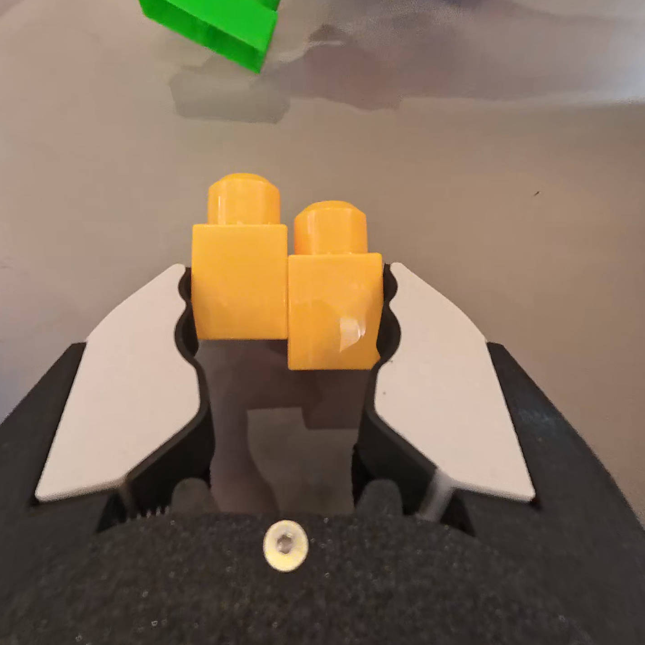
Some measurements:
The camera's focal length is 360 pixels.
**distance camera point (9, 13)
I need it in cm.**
Approximately 19.8 centimeters.

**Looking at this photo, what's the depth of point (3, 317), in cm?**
Roughly 15.5 centimeters.

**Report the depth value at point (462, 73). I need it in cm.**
Its depth is about 20.4 centimeters.

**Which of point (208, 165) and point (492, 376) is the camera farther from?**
Point (208, 165) is deeper.

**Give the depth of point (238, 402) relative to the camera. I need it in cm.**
About 15.4 centimeters.

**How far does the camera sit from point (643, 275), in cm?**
Maybe 17.9 centimeters.

